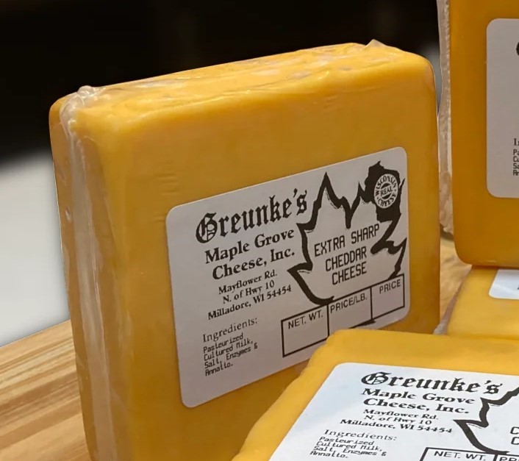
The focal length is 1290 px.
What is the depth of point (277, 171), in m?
0.369
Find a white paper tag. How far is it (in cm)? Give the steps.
Location: (286, 269)
Edges: (178, 344), (405, 187)
Size in pixels = sqrt((405 - 178)^2 + (344 - 187)^2) = 276 px
Real size: about 8.0 cm
Depth = focal length * real size / size in pixels = 1290 * 8.0 / 276 = 37.4 cm
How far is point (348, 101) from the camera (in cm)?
37.8
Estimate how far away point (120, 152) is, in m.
0.342
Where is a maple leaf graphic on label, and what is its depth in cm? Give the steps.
Location: (351, 238)
Edges: (310, 300), (397, 172)
Size in pixels = sqrt((397 - 310)^2 + (300 - 172)^2) = 155 px
Real size: about 4.7 cm
Depth = focal length * real size / size in pixels = 1290 * 4.7 / 155 = 39.1 cm
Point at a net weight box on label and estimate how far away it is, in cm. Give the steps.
Location: (342, 315)
Edges: (283, 339), (404, 288)
Size in pixels = sqrt((404 - 283)^2 + (339 - 288)^2) = 131 px
Real size: about 4.0 cm
Depth = focal length * real size / size in pixels = 1290 * 4.0 / 131 = 39.4 cm
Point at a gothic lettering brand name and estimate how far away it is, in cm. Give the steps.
Location: (251, 217)
Edges: (195, 234), (305, 201)
Size in pixels = sqrt((305 - 195)^2 + (234 - 201)^2) = 115 px
Real size: about 3.3 cm
Depth = focal length * real size / size in pixels = 1290 * 3.3 / 115 = 37.0 cm
